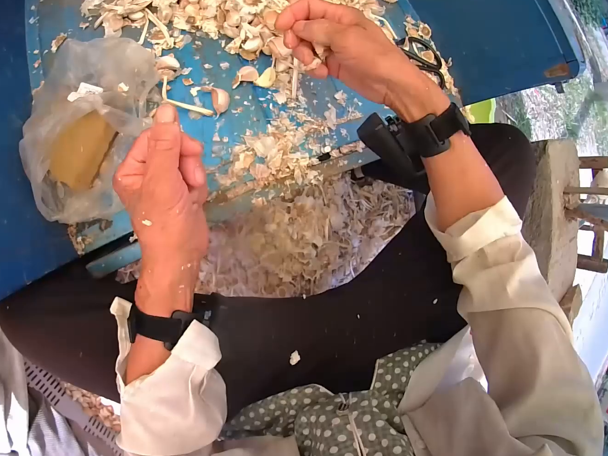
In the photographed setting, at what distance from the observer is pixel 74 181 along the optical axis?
21.2cm

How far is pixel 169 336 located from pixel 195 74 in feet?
0.92

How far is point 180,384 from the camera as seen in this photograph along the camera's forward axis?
183 millimetres

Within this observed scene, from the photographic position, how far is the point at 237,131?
294 mm

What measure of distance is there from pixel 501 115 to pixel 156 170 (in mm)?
1344

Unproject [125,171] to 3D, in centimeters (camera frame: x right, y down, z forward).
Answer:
(-12.6, -4.2, 17.1)

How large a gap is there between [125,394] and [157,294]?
0.358ft

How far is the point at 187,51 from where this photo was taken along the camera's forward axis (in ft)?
0.88

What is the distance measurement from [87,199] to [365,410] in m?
0.33

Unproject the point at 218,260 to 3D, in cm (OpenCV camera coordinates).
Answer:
(-16.6, 6.5, 53.4)

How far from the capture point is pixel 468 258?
250mm

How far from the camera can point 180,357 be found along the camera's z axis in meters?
0.18

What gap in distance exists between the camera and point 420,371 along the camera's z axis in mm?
275

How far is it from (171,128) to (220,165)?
0.432 ft

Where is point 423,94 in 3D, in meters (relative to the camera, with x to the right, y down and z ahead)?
(0.103, -0.107, 0.199)

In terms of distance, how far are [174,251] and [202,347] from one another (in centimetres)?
8.1

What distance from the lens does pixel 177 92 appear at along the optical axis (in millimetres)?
273

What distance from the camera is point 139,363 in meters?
0.19
